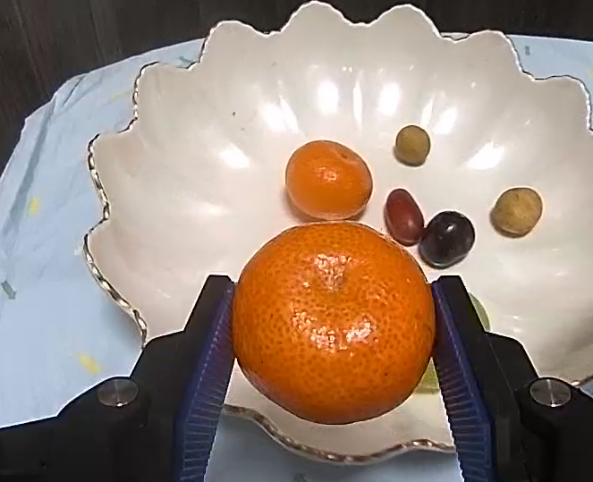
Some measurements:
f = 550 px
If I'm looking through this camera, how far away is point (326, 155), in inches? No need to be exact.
11 inches.
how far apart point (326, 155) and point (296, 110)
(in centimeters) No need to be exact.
7 centimeters.
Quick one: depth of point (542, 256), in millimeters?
285 millimeters.
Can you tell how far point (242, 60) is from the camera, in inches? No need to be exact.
13 inches.
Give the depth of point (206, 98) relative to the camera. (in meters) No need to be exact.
0.31 meters.
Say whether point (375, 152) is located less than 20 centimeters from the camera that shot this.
No.
